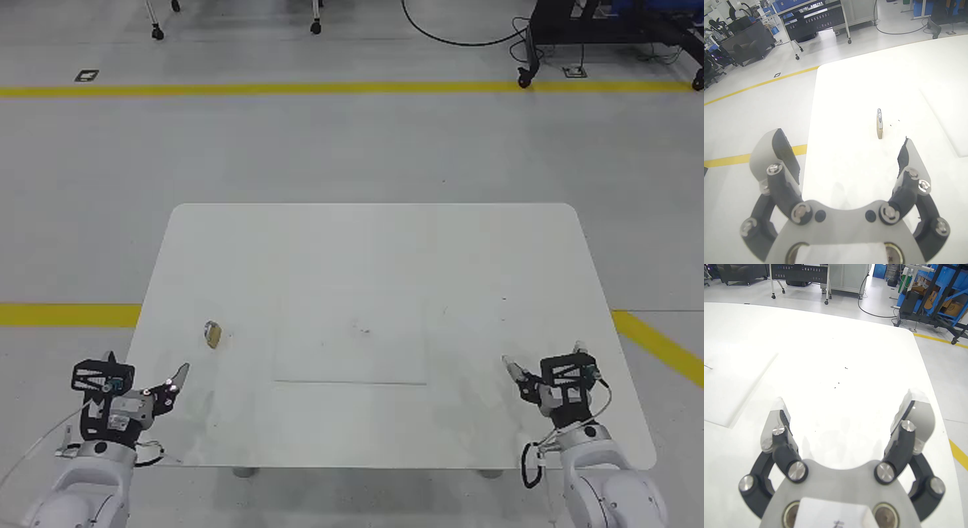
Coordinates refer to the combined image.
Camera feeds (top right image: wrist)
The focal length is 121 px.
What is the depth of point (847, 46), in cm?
228.2
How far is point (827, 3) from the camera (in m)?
1.959
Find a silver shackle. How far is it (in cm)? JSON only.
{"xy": [879, 125], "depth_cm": 23.2}
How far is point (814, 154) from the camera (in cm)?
28.0
